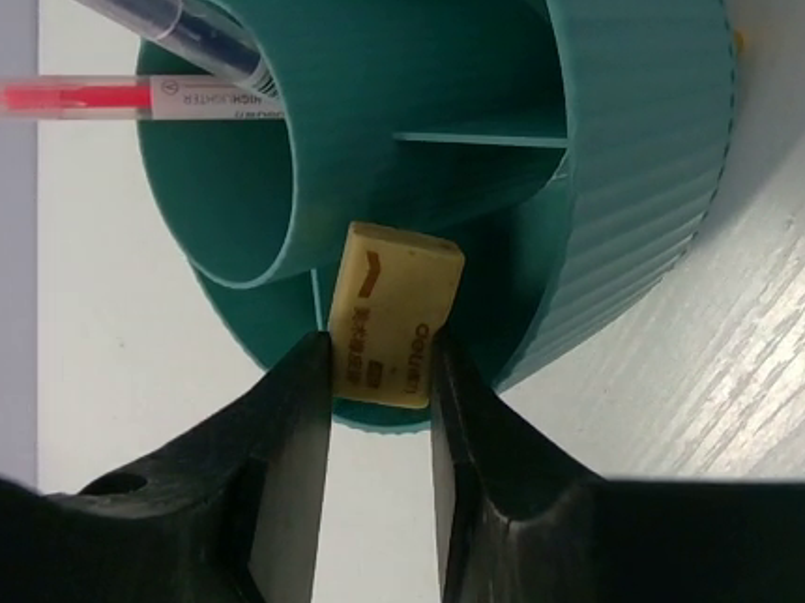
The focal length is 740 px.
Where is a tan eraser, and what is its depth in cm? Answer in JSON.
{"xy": [399, 276], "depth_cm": 14.0}
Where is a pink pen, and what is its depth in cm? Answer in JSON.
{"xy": [188, 98], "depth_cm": 16.4}
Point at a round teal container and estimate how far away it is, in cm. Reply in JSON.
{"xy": [482, 8], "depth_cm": 18.2}
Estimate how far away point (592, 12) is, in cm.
12.3
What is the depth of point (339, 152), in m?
0.14
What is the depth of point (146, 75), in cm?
16.4
